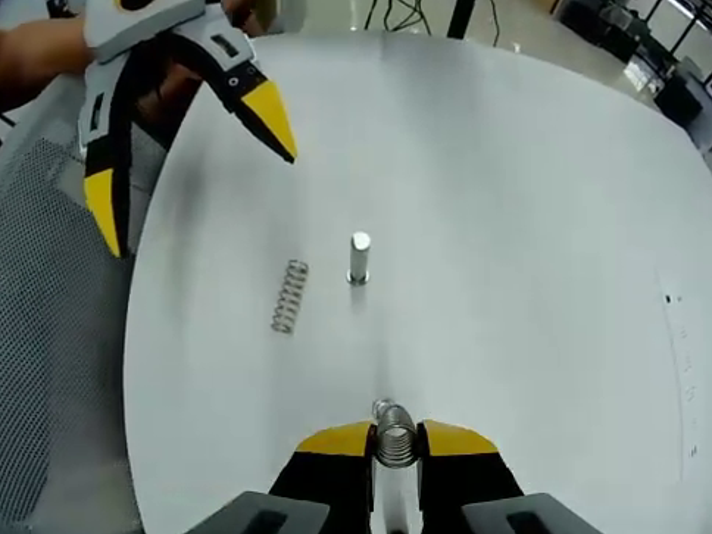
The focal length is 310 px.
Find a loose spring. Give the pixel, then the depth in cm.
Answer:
(290, 296), 22.4 cm

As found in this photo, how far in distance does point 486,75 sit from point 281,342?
1.466 feet

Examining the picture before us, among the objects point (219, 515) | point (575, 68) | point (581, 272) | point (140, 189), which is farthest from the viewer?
point (575, 68)

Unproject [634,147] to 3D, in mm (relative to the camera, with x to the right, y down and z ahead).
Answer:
(477, -226, 353)

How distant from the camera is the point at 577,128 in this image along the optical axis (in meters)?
0.344

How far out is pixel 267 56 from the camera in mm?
374

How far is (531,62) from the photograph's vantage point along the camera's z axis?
419mm

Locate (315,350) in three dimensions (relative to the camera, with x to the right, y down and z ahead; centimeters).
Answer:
(-2.9, 5.8, 21.1)

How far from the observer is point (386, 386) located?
20.2 cm

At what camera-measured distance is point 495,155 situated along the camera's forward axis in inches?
11.77

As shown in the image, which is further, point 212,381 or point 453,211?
point 453,211

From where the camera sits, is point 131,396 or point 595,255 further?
point 595,255

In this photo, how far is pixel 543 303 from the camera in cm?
23.0

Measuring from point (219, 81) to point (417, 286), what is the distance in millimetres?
196

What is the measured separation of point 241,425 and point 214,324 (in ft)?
0.254

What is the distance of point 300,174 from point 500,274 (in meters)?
0.197

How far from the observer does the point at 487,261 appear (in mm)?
245

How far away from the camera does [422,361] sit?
21.0 centimetres
